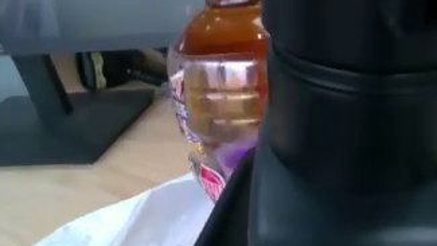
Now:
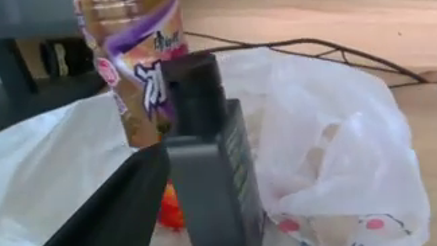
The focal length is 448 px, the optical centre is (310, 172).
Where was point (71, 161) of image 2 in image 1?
out of view
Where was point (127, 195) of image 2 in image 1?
on the gripper
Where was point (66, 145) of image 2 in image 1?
out of view
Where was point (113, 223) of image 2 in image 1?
on the gripper
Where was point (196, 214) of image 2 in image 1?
out of view
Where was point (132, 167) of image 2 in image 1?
on the gripper
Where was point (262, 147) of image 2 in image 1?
out of view
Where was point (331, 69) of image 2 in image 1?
out of view
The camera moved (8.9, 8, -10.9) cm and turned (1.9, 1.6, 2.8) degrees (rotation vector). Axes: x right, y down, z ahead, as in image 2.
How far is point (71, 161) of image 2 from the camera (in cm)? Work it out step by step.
Match in image 1: out of view, so can't triangulate
Depth by eye ≈ 36.4 cm
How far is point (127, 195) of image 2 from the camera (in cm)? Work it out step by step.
Match in image 1: it moves with the camera, so can't triangulate
Depth by eye ≈ 9.9 cm
